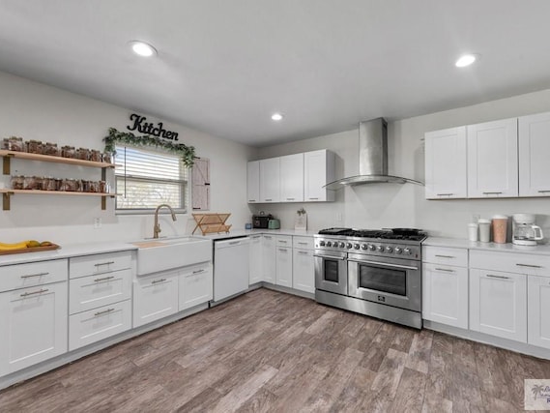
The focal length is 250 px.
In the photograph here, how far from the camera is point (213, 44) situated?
1.99 meters

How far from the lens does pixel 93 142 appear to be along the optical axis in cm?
302

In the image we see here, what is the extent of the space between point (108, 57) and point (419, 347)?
388 cm

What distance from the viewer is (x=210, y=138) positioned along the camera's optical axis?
171 inches

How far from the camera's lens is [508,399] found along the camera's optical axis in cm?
171

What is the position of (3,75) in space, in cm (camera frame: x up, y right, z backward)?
(121, -251, -247)

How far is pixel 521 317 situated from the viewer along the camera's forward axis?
2212 mm

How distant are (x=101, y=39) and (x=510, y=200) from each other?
4.27 meters

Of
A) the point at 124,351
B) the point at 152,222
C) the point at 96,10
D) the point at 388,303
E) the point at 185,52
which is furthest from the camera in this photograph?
the point at 152,222

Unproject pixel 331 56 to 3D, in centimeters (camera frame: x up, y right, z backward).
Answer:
(127, 48, -211)

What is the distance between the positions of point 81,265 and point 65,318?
1.48ft

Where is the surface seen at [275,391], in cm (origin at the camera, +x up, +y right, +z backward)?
(-140, 1, -190)

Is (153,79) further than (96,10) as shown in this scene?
Yes

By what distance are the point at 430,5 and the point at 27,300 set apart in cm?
359

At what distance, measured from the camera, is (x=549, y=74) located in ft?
7.46

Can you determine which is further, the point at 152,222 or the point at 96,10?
the point at 152,222

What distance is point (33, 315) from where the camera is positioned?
2.11 metres

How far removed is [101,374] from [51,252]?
1.15 meters

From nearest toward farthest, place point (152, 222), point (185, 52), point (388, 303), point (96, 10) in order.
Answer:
point (96, 10) < point (185, 52) < point (388, 303) < point (152, 222)

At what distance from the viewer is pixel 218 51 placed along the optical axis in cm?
209

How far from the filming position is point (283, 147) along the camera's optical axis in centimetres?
493

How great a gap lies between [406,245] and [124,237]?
11.3 ft

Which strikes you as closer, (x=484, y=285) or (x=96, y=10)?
(x=96, y=10)
